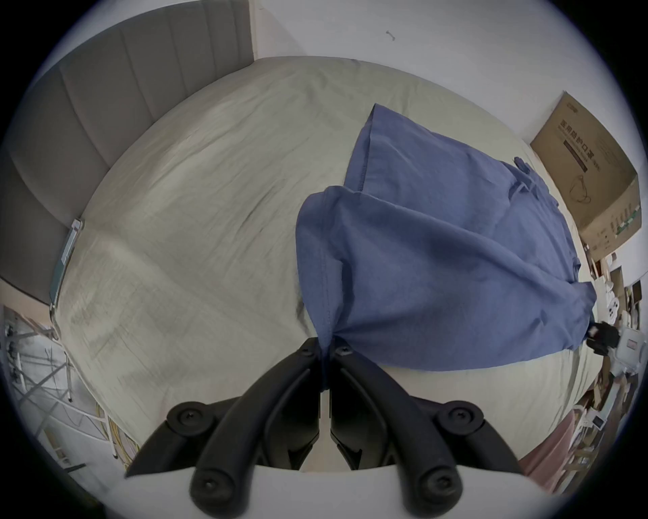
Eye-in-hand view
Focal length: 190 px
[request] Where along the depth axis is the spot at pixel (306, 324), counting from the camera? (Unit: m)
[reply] 0.130 metres.
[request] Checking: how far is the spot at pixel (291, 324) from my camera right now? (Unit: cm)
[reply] 12.9 centimetres.
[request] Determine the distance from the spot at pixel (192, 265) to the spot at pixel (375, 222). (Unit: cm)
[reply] 16.0 centimetres.
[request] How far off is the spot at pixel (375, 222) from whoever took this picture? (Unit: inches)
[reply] 6.1 inches.
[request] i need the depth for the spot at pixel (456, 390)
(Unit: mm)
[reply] 114 millimetres.
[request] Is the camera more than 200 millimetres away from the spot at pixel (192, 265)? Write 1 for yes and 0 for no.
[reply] 0
